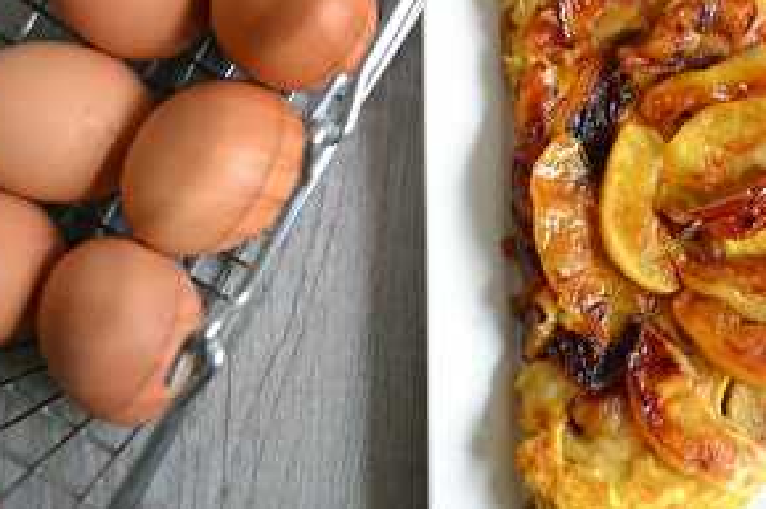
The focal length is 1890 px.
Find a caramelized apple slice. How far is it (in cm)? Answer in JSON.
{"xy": [576, 245], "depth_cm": 55.3}
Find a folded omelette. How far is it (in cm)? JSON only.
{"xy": [669, 218], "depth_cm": 54.8}
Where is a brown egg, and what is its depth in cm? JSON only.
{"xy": [46, 120], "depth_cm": 51.8}
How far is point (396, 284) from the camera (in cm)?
58.9
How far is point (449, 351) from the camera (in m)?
0.567
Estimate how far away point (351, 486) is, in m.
0.584
